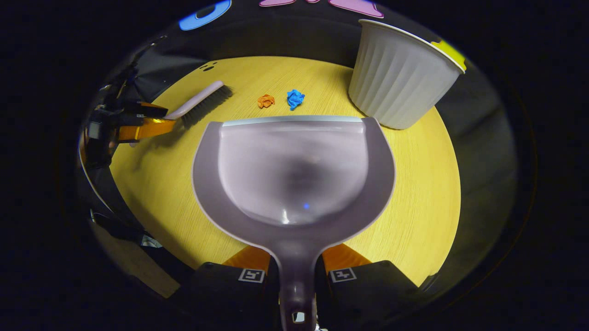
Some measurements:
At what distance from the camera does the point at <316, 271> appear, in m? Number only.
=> 0.076
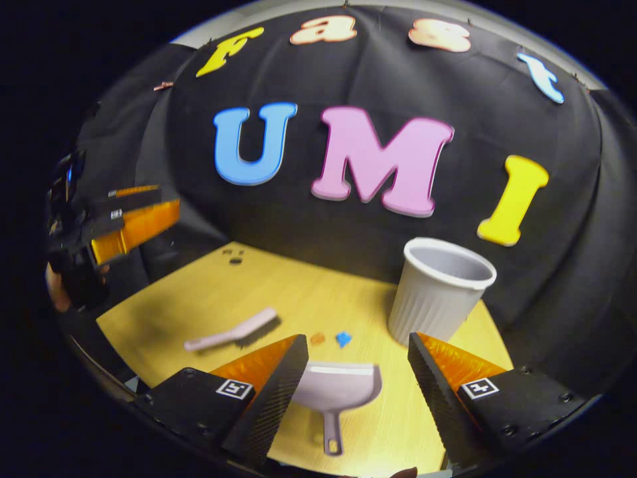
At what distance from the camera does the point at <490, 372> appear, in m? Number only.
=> 0.055
